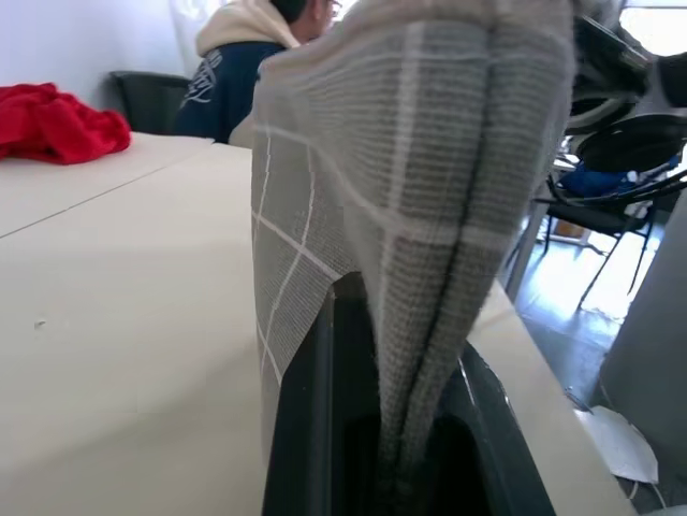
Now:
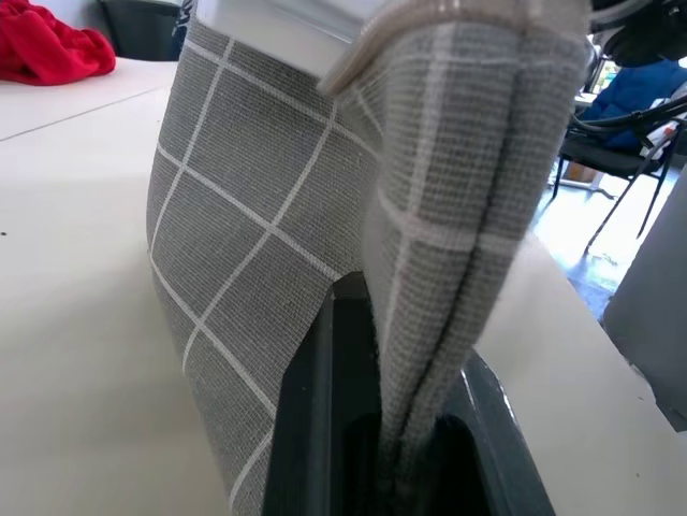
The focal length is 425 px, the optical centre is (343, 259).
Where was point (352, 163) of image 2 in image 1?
hidden
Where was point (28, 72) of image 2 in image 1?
[52, 153]
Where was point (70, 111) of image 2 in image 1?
[91, 190]
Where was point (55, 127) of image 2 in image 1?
[78, 208]
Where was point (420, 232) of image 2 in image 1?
moved
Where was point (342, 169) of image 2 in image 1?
hidden
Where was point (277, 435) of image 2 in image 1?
on the gripper
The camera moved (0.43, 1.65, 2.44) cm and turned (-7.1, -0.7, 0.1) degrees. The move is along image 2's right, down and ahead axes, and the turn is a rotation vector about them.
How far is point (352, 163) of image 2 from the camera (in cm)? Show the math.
Same point in image 1: hidden, so can't triangulate
Depth ~ 9.5 cm
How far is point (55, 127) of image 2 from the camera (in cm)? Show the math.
Same point in image 1: (78, 208)
Lens distortion: small
With the camera's turn undone = (78, 208) rotated by (7.1, 0.7, -0.1) degrees = (79, 155)
Disparity in y = 155 - 127 = 28 px
Pixels from centre = 155 - 259 = -104 px
Depth = (focal length * move down - pixels from centre * move ahead) / disparity = (425 * 1.65 - (-104) * 2.44) / 28 = (701.25 - (-253.76)) / 28 = 955.01 / 28 = 34.1 cm
